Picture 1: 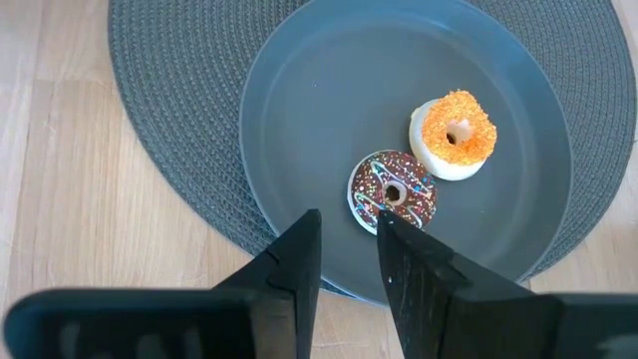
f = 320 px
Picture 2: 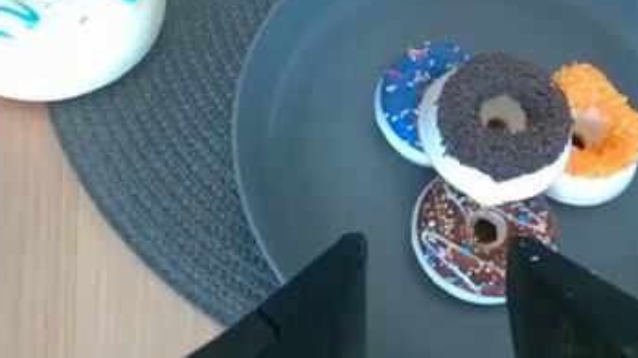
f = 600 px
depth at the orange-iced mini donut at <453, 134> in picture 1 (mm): 193
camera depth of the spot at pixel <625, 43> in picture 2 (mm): 242
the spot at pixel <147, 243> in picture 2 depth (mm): 213
